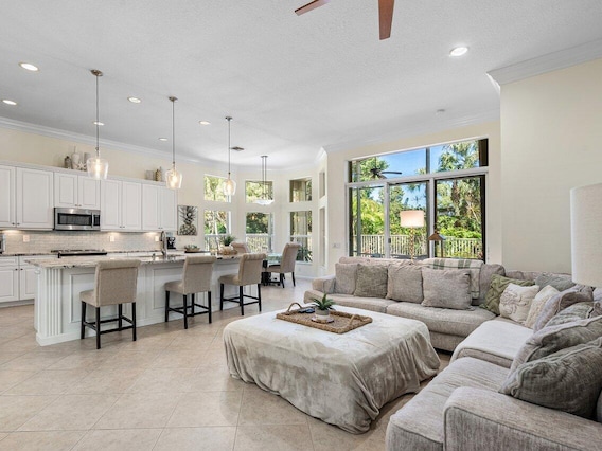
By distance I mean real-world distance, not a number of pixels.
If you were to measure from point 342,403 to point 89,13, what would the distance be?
3634 millimetres

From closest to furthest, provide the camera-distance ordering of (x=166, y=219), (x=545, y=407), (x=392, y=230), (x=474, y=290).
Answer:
(x=545, y=407), (x=474, y=290), (x=392, y=230), (x=166, y=219)

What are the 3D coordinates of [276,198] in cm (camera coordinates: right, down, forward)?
(-72, -78, 944)

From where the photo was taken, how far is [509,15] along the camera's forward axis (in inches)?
112

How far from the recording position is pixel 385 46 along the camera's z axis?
3297mm

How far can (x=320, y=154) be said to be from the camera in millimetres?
7761

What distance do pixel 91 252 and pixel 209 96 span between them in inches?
148

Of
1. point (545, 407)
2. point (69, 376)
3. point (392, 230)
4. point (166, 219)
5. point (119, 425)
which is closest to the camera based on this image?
point (545, 407)

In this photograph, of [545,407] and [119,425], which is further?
[119,425]

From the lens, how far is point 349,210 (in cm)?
676

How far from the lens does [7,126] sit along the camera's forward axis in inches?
215

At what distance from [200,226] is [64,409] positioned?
243 inches

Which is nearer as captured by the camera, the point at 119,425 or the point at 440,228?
the point at 119,425

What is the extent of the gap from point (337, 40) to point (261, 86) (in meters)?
1.30

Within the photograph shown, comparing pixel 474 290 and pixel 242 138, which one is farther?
pixel 242 138

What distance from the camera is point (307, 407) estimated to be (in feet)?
7.24

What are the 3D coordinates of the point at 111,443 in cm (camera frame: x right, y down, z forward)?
(-111, 127, 190)

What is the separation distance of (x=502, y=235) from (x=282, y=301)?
3.58m

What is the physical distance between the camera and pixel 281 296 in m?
6.29

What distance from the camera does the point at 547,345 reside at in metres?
1.38

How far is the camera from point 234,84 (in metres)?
4.10

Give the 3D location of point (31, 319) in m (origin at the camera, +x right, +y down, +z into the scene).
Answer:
(-3.78, 1.31, 4.55)

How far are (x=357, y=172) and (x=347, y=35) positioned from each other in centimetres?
377
